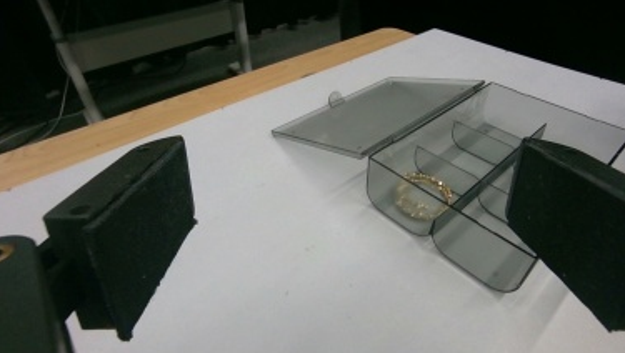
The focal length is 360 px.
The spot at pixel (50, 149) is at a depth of 39.6 centimeters.
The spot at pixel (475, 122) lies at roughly 36.7 centimeters from the camera.
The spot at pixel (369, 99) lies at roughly 41.9 centimeters from the camera.
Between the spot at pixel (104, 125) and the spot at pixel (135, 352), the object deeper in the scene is the spot at pixel (104, 125).
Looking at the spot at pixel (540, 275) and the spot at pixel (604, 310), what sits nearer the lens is the spot at pixel (604, 310).
